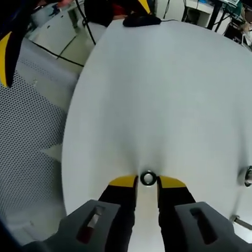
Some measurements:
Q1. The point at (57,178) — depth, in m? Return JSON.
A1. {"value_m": 0.134}

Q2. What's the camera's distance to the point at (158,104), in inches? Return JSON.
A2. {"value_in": 5.5}

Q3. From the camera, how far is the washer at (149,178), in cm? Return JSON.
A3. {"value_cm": 11.6}

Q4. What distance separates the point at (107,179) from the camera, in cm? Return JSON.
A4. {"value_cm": 12.3}

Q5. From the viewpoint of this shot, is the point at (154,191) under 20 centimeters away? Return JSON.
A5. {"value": true}

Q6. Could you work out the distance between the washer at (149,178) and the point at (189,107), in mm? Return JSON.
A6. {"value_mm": 105}

